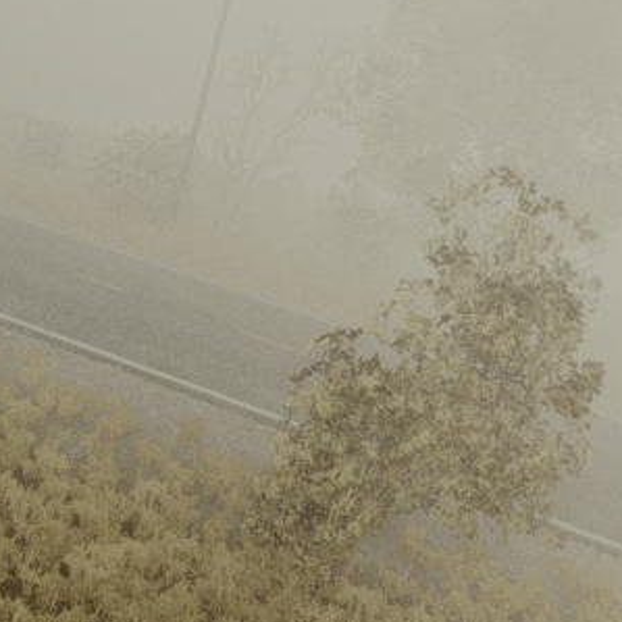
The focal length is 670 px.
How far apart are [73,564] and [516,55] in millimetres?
19617

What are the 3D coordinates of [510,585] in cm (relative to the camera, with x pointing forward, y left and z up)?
(1071, -295, -412)

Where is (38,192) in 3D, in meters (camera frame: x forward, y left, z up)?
(25.39, 10.93, 4.75)

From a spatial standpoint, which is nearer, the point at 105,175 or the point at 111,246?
the point at 111,246

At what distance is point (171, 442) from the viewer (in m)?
12.0

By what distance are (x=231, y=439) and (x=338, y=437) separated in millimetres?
3844

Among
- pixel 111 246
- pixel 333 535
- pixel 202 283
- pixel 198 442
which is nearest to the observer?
pixel 333 535

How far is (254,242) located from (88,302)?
13120 mm

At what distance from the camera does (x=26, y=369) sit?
1232 centimetres

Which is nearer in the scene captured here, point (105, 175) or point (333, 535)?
point (333, 535)

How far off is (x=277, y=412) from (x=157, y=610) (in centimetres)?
641

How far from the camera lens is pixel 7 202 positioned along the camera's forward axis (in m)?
23.7

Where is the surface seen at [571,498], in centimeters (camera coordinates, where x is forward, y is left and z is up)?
(1460, -526, -381)

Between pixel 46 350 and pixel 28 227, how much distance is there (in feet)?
28.0

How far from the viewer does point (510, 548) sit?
494 inches

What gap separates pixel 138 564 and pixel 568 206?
18.6m

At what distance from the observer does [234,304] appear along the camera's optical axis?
19.6 meters

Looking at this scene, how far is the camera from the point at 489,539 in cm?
1259

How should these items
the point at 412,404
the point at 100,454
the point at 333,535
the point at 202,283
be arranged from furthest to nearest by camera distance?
the point at 202,283 > the point at 100,454 > the point at 333,535 > the point at 412,404

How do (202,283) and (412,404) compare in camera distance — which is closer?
(412,404)

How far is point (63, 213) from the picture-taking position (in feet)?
78.7
